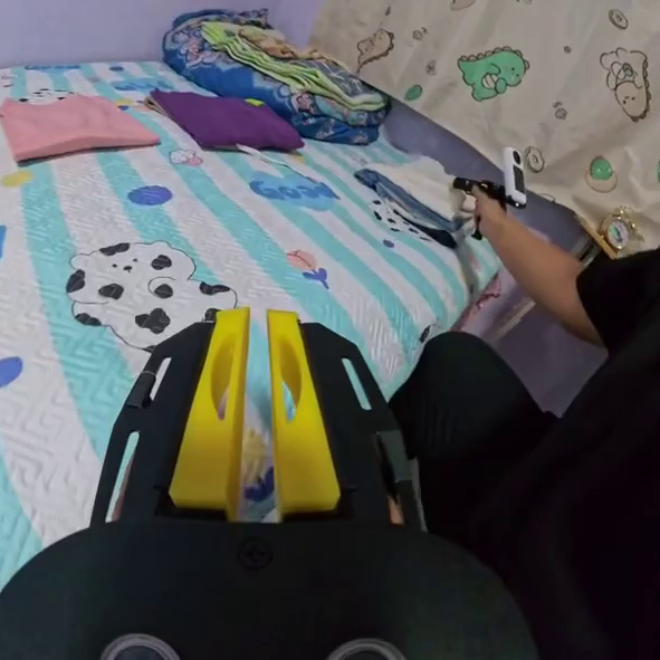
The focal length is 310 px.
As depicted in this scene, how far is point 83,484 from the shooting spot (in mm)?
233

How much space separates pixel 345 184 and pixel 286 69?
0.67 meters

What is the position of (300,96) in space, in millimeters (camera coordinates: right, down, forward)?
(-78, -964, 1081)

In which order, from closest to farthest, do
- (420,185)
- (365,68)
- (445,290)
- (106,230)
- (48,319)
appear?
(48,319) < (106,230) < (445,290) < (420,185) < (365,68)

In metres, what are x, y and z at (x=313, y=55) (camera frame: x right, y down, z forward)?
(-0.012, -1.464, 1.292)

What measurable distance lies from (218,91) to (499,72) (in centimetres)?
133.9

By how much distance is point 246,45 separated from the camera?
46.16 inches

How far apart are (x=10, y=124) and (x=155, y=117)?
492 mm

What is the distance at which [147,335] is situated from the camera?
14.86 inches

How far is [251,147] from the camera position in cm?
90.0

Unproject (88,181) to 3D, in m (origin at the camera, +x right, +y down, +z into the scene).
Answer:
(-0.514, -0.326, 0.496)

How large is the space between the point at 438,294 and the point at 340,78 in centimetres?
123.5

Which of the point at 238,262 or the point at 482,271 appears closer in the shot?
the point at 238,262

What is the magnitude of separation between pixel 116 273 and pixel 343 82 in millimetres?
1500

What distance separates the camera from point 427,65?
117.7 centimetres

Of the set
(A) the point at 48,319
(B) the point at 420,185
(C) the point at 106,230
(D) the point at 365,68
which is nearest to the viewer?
(A) the point at 48,319

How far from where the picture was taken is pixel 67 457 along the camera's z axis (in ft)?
0.77

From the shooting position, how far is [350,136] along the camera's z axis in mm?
1406

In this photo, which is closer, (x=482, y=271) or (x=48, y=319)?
(x=48, y=319)

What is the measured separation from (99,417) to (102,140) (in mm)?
724

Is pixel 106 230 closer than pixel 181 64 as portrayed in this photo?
Yes

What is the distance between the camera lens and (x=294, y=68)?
1.10 m

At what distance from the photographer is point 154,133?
68.7 centimetres
